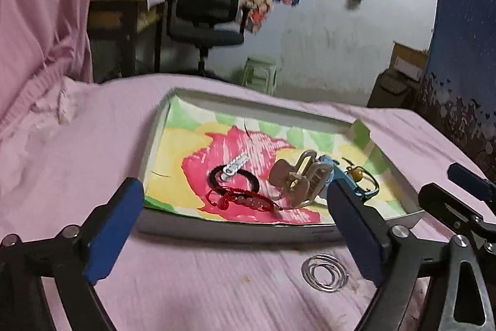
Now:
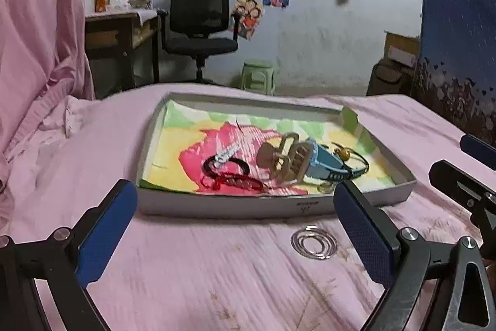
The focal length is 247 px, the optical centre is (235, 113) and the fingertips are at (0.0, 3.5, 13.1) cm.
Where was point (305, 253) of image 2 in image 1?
[316, 284]
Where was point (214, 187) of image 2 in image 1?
[221, 205]
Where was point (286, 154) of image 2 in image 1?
[303, 174]
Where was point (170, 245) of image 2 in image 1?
[171, 274]
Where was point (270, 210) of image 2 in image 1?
[283, 237]
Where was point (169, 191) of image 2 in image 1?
[171, 212]
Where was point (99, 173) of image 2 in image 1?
[94, 170]
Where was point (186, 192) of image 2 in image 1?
[191, 215]
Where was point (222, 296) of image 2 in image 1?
out of view
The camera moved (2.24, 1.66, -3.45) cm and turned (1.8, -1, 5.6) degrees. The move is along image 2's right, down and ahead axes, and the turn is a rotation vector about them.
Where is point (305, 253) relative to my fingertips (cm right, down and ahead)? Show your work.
Same point in image 1: (316, 284)
Lens distortion: too large to triangulate
Estimated depth ≈ 19.3 cm
Right of the camera ≈ 6.4 cm
Down from the camera ≈ 12.8 cm
From the fingertips = (right, down, depth) - fingertips = (6.4, 12.8, 19.3) - (0.0, 3.5, 13.1) = (6.4, 9.3, 6.2) cm
Between the fingers? no
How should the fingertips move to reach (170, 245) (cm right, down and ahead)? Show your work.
Same point in image 1: (171, 274)
Lens distortion: too large to triangulate
Estimated depth ≈ 18.2 cm
Right of the camera ≈ -5.6 cm
Down from the camera ≈ 11.2 cm
From the fingertips = (right, down, depth) - fingertips = (-5.6, 11.2, 18.2) - (0.0, 3.5, 13.1) = (-5.6, 7.7, 5.1) cm
Between the fingers? no
